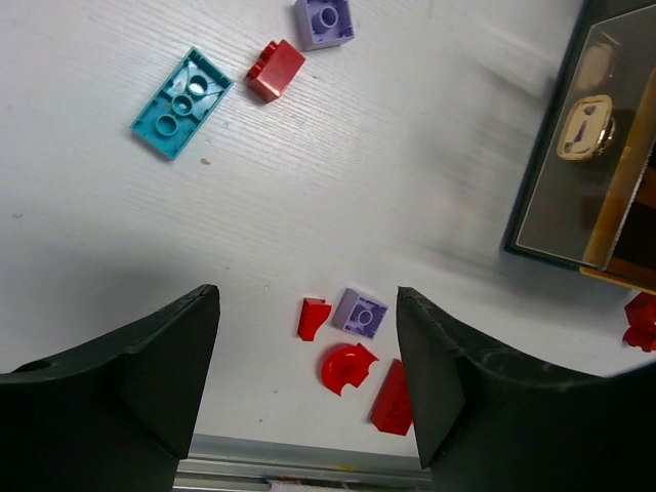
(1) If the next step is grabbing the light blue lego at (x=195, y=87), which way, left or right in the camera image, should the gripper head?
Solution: left
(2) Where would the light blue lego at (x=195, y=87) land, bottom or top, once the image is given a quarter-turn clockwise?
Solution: top
